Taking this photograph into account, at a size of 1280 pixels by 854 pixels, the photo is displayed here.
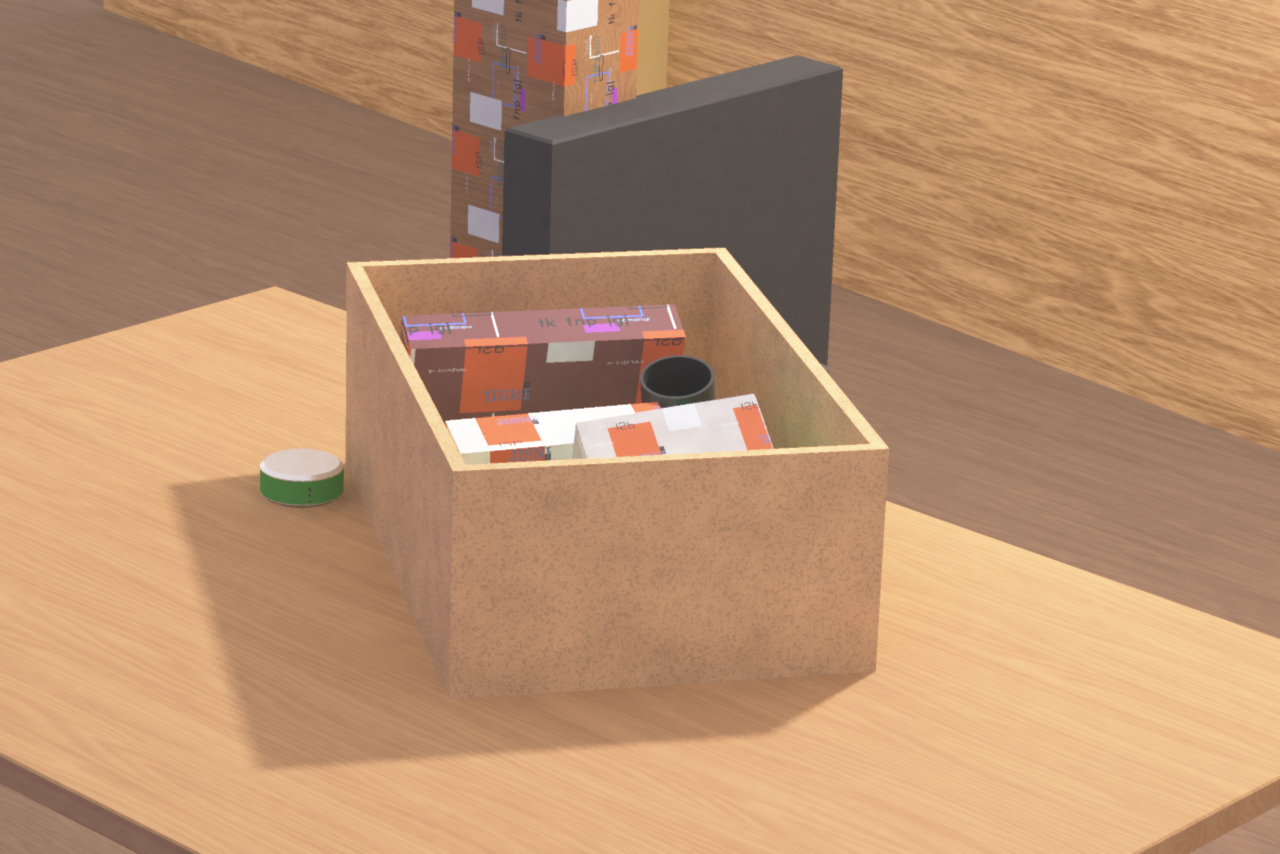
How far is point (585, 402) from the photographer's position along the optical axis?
3.790 m

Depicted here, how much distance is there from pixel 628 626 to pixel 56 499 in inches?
28.23

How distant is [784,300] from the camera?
17.384ft

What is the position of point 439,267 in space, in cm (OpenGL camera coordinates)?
(-20.6, 16.4, -387.0)

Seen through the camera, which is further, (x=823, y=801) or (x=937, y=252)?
(x=937, y=252)

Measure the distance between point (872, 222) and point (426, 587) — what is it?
11.432 feet

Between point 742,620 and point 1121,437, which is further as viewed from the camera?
point 1121,437

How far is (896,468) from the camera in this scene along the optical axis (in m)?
6.091

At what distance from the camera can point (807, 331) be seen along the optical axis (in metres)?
5.356

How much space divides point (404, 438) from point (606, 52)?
60.41 inches

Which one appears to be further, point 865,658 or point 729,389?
point 729,389

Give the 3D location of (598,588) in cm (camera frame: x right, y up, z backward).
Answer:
(-3.7, -14.5, -338.5)

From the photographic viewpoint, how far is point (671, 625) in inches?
134.44

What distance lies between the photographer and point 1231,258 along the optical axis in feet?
20.401

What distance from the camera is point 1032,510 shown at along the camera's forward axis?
5937mm

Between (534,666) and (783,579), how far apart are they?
9.45 inches

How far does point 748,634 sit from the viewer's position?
3.436 metres
